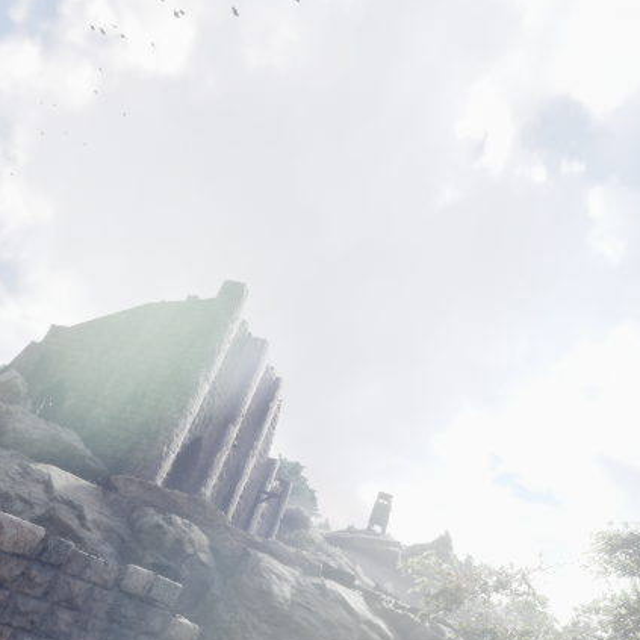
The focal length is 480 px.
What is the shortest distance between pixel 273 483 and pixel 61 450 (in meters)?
21.5

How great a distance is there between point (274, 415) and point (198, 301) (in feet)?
38.4

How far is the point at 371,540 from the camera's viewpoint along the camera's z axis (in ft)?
245

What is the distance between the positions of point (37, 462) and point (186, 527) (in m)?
5.88

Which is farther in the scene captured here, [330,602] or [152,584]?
[330,602]

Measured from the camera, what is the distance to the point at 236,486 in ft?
96.2

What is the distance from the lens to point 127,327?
26.8 meters

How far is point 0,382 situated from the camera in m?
18.3

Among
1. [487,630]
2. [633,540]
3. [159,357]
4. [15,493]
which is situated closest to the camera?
[633,540]

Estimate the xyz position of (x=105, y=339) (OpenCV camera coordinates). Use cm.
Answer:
(-1183, 129, 2647)

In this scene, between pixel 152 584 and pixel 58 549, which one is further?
pixel 152 584

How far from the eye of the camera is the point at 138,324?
26.8 m

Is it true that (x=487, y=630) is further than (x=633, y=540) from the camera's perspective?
Yes

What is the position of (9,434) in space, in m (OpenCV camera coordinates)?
(-10.99, 4.17, 16.54)

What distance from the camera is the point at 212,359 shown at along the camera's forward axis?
2461 cm

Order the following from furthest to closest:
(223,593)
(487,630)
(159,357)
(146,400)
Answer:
(159,357)
(146,400)
(223,593)
(487,630)

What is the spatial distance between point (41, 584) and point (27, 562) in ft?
1.27

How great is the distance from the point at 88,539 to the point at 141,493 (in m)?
3.37

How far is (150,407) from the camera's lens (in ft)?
76.0

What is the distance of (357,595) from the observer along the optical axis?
17990mm

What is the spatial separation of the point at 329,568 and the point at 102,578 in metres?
16.0

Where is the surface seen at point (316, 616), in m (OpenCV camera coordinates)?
(-0.12, 9.98, 14.99)

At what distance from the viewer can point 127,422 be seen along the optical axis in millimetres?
22762
